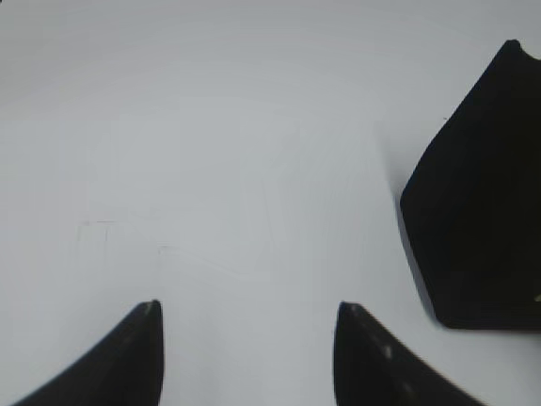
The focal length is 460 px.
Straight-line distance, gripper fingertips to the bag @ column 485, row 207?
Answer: ~21.7 centimetres.
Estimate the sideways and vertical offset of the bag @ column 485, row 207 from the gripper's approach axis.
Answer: Right: 14.2 centimetres; down: 2.2 centimetres.
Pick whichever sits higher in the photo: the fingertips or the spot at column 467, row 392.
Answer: The fingertips.
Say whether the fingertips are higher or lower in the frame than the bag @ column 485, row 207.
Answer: Lower.
